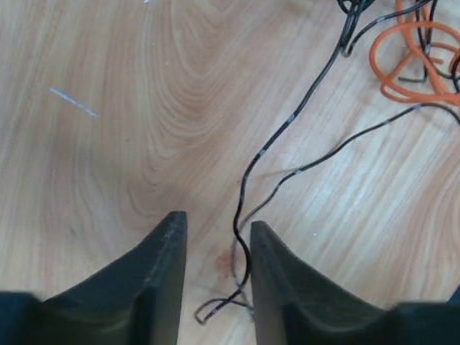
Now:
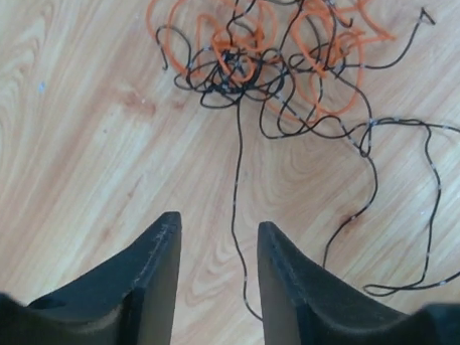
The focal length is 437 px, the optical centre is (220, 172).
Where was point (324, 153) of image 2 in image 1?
[174, 183]
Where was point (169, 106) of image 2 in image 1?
out of view
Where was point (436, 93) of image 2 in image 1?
[307, 77]
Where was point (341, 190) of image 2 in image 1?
[208, 227]
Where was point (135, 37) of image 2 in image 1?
out of view
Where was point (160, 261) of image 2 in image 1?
on the gripper
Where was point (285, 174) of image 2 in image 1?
[128, 222]
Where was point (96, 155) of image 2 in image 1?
out of view
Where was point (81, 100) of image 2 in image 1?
out of view
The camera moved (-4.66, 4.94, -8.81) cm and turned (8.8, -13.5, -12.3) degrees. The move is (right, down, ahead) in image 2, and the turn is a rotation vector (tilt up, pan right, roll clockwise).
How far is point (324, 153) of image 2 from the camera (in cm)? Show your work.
In image 1: (174, 183)
Lens distortion: small
Corrected for the turn = (174, 183) rotated by (-8.8, 13.5, 12.3) degrees = (268, 252)
Disparity in y = 252 - 153 = 99 px
Pixels from centre = 252 - 172 = 80 px
Depth = (focal length * move down - pixels from centre * move ahead) / disparity = (437 * 4.94 - 80 * (-8.81)) / 99 = (2158.78 - (-704.8)) / 99 = 2863.58 / 99 = 28.9 cm
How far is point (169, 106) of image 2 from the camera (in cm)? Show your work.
In image 1: out of view, so can't triangulate
Depth ≈ 30.9 cm
